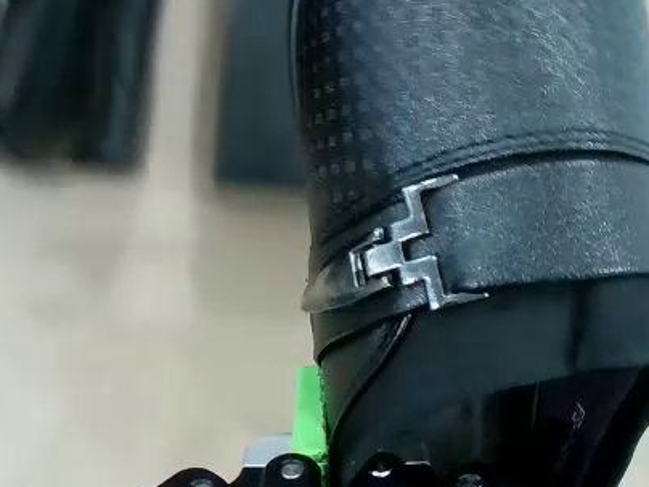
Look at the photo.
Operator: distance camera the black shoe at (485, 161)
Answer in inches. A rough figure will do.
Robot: 4
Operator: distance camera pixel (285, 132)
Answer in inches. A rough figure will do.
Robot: 11
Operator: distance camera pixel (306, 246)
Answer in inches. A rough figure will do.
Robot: 14
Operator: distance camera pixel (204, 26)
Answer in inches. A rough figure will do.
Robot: 14
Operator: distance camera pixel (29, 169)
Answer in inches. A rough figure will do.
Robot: 13
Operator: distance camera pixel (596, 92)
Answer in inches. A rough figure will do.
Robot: 4
